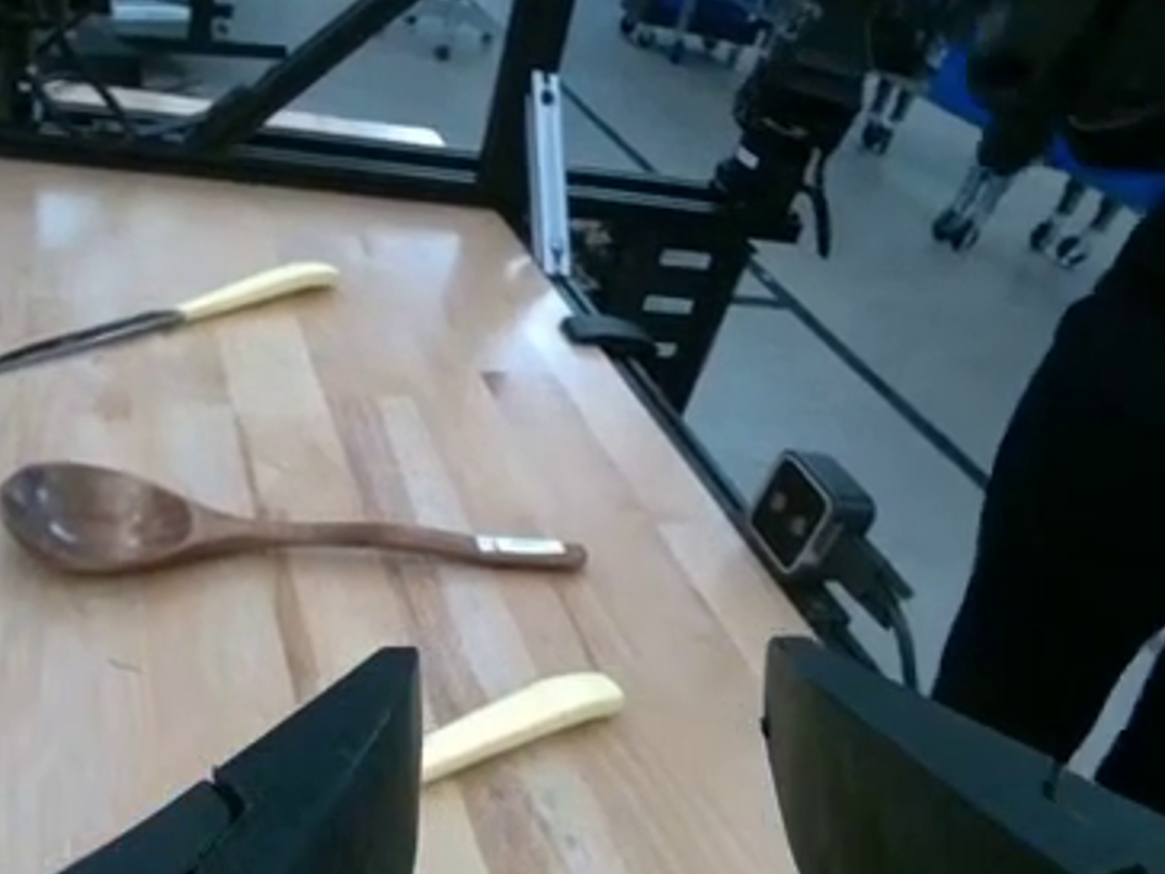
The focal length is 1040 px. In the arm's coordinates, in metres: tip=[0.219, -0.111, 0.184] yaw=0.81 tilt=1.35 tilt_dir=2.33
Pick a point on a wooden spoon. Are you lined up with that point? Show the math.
Wooden spoon: pixel (100, 520)
Going straight down, the gripper lands: below the image
Error right in the image ≈ -0.117 m
Error up in the image ≈ 0.234 m
Image right, in the arm's axes = (cos(yaw), sin(yaw)) = (cos(0.81), sin(0.81)) = (0.689, 0.724)
Image up, in the arm's axes = (-sin(yaw), cos(yaw)) = (-0.724, 0.689)
Move = error right * image right + error up * image up = -0.117 * (0.689, 0.724) + 0.234 * (-0.724, 0.689) = (-0.250, 0.077) m
Target = tip + move = (0.219, -0.111) + (-0.250, 0.077) = (-0.031, -0.034) m
Distance to move = sqrt((-0.250)^2 + 0.077^2) = 0.262 m
Lined up (within 0.02 m)? 0.262 >= 0.02, so no
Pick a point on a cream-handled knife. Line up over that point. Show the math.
Cream-handled knife: pixel (568, 699)
Going straight down, the gripper lands: below the image
Error right in the image ≈ 0.060 m
Error up in the image ≈ 0.185 m
Image right, in the arm's axes = (cos(yaw), sin(yaw)) = (cos(0.81), sin(0.81)) = (0.689, 0.724)
Image up, in the arm's axes = (-sin(yaw), cos(yaw)) = (-0.724, 0.689)
Move = error right * image right + error up * image up = 0.060 * (0.689, 0.724) + 0.185 * (-0.724, 0.689) = (-0.093, 0.171) m
Target = tip + move = (0.219, -0.111) + (-0.093, 0.171) = (0.126, 0.060) m
Distance to move = sqrt((-0.093)^2 + 0.171^2) = 0.195 m
Already lined up (within 0.02 m)? 0.195 >= 0.02, so no
